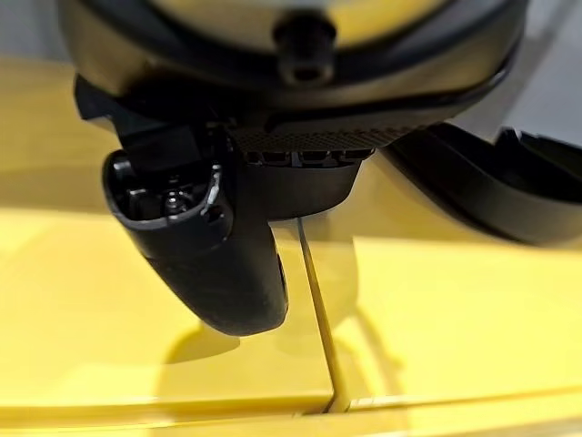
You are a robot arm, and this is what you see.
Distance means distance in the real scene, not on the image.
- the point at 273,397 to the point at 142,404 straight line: 41 mm
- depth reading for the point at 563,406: 91 mm
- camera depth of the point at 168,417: 87 mm
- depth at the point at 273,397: 92 mm
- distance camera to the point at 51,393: 82 mm
